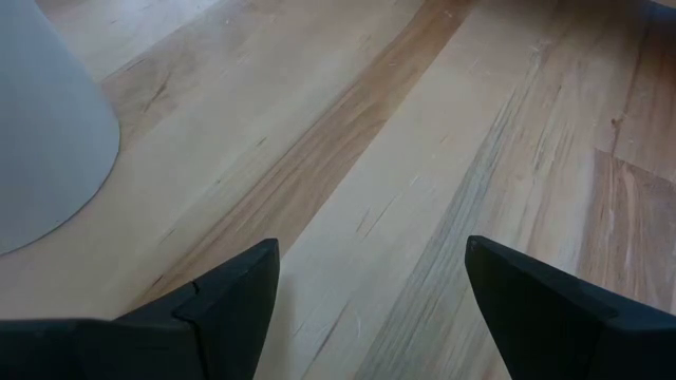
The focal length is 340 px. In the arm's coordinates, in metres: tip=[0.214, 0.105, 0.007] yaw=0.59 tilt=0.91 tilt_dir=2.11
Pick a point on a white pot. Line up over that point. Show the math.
White pot: at (59, 130)
Spot straight below the gripper: (366, 270)
Gap right in the picture ≈ -0.105 m
Gap up in the picture ≈ 0.035 m
Picture right, in the arm's axes = (cos(yaw), sin(yaw)) = (cos(0.59), sin(0.59)) = (0.831, 0.556)
Picture up, in the arm's axes = (-sin(yaw), cos(yaw)) = (-0.556, 0.831)
Move = gap right × picture right + gap up × picture up = -0.105 × (0.831, 0.556) + 0.035 × (-0.556, 0.831) = (-0.107, -0.029) m
Goal = tip + move = (0.214, 0.105) + (-0.107, -0.029) = (0.107, 0.076) m
Distance to move = √((-0.107)² + (-0.029)²) = 0.111 m
Already lined up (within 0.02 m)? 0.111 ≥ 0.02, so no
